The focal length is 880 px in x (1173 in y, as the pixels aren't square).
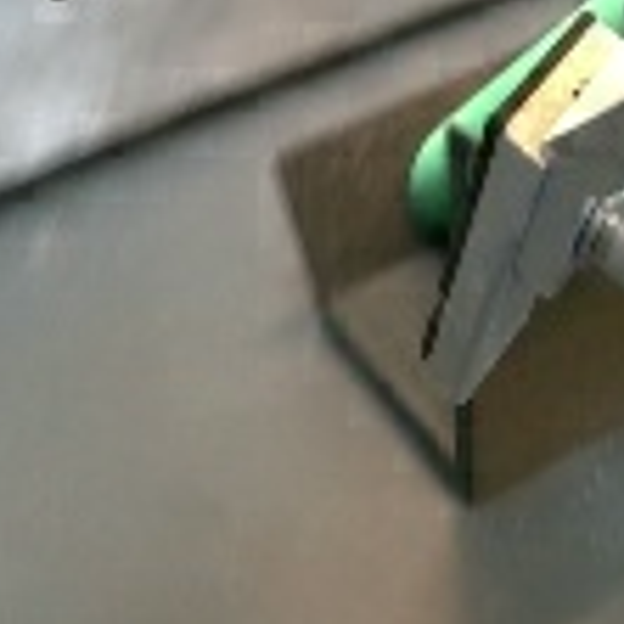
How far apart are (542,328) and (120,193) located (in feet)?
0.695

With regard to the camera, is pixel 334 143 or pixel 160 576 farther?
pixel 334 143

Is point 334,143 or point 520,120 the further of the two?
point 334,143

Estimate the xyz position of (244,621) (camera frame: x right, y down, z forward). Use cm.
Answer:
(-1.6, 5.5, 20.9)

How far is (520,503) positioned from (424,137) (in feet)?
0.363

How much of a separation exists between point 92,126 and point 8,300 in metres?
0.088

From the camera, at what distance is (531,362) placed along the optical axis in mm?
219

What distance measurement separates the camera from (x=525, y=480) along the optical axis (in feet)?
0.760

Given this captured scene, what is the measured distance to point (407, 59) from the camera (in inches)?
17.04

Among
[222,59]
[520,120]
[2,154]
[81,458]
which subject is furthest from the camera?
[222,59]

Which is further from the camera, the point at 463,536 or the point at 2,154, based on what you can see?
the point at 2,154

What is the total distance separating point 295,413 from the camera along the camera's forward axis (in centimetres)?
25.9

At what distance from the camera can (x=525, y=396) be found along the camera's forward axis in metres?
0.222

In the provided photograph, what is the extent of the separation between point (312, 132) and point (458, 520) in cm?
19.6

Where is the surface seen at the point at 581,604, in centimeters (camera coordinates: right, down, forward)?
(5.9, 4.8, 20.3)

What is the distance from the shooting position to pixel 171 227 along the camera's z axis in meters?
0.348

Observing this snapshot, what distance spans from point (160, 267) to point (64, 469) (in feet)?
0.290

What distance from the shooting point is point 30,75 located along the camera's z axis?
0.386m

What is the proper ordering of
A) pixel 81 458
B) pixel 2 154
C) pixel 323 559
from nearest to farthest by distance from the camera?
pixel 323 559 < pixel 81 458 < pixel 2 154

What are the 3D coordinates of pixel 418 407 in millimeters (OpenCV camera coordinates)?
(28, 19, 244)

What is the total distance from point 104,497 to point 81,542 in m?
0.014

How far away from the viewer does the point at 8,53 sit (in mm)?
386

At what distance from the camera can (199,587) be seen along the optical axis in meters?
0.218
